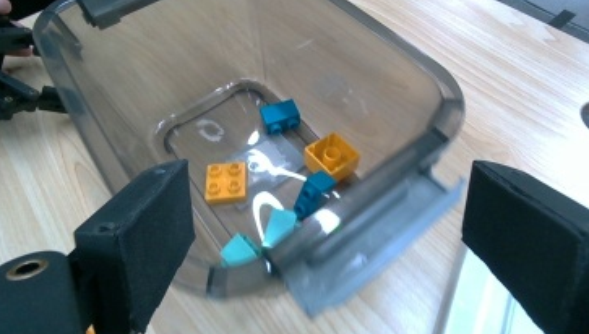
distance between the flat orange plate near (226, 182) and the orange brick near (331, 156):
0.09 m
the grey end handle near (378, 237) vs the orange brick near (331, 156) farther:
the orange brick
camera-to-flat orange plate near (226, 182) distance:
0.28 m
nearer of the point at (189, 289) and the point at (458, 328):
the point at (189, 289)
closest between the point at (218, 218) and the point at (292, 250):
the point at (292, 250)
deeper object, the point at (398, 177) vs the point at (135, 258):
the point at (398, 177)
